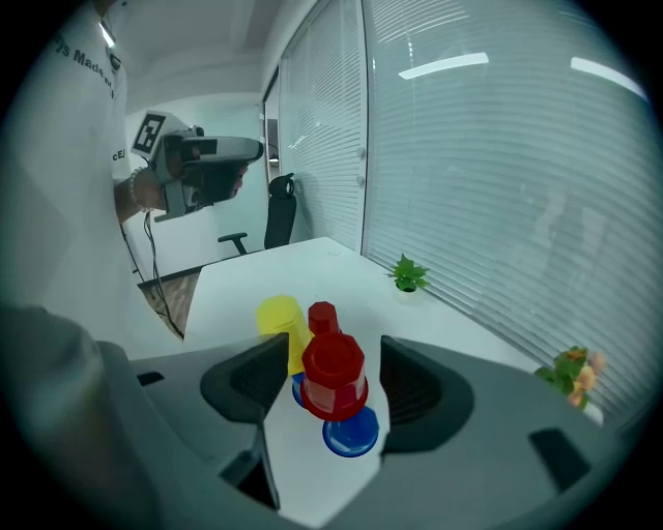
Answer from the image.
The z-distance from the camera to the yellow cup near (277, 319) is 14.1 centimeters.
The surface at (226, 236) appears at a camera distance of 111.2 centimeters.
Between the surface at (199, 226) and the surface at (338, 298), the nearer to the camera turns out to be the surface at (338, 298).
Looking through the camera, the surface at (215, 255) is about 196.6 centimeters away.
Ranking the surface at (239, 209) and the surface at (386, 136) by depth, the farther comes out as the surface at (239, 209).
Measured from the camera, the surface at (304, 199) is 100.3 centimeters away.
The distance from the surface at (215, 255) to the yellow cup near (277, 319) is 246.9 centimeters.
